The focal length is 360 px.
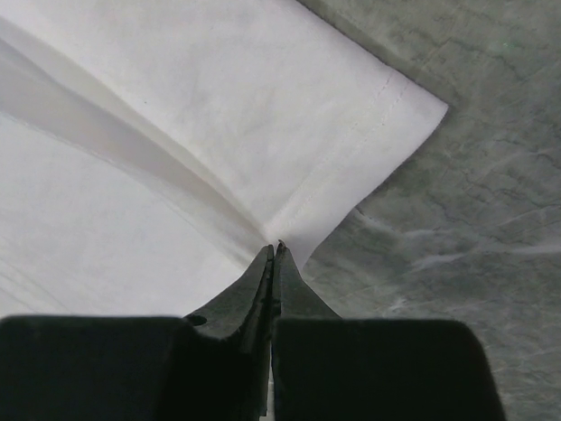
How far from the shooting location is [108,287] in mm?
240

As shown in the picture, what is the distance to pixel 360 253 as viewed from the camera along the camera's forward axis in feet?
0.527

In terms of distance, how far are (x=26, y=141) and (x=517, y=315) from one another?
9.93 inches

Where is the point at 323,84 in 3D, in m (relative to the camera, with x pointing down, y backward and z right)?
(-0.044, -0.122, 0.015)

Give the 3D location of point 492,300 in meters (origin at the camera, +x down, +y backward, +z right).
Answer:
(0.040, -0.153, 0.094)

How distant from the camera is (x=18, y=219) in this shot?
22.7 cm

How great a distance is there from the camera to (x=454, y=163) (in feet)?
0.411

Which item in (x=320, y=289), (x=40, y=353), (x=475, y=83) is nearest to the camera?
(x=40, y=353)

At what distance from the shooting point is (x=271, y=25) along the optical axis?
0.117 metres

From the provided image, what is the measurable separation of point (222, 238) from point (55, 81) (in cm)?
10.3

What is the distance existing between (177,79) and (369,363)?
5.28 inches

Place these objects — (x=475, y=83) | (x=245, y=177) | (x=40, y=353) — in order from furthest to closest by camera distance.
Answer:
(x=245, y=177), (x=475, y=83), (x=40, y=353)

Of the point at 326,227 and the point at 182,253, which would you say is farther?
the point at 182,253

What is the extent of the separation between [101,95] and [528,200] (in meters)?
0.175

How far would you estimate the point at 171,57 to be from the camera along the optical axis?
0.440 ft

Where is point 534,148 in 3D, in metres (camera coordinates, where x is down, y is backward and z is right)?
(-0.020, -0.115, 0.084)

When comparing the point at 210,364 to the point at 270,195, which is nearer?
the point at 210,364

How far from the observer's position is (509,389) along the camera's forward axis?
18.2cm

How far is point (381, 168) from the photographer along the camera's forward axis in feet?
0.439

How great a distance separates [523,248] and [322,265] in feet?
0.275

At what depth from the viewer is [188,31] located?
12.6 cm

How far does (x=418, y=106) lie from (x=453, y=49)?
0.019 meters

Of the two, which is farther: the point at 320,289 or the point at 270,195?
the point at 320,289
